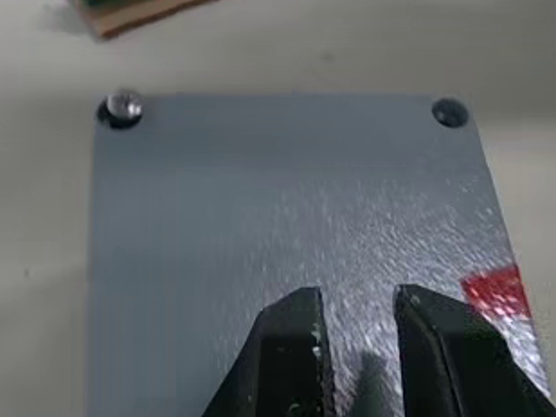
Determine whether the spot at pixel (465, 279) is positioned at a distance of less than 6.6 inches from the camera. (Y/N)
Y.

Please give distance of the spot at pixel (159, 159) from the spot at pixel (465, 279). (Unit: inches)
2.2 inches.

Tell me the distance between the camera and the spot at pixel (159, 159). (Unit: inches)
4.9 inches.

